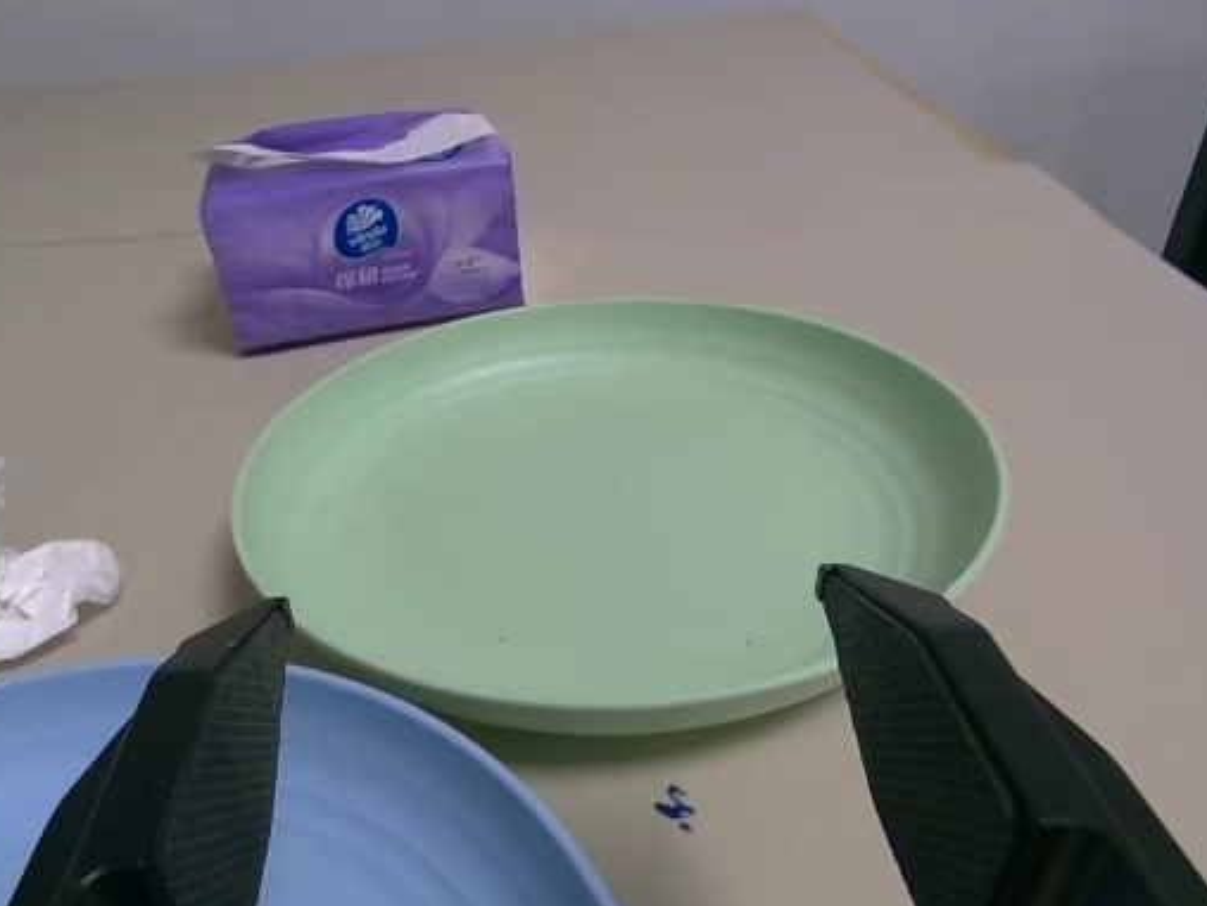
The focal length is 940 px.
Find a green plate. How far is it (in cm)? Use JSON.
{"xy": [618, 500], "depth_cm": 26.6}
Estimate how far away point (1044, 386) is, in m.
0.310
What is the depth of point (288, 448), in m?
0.270
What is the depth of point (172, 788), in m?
0.086
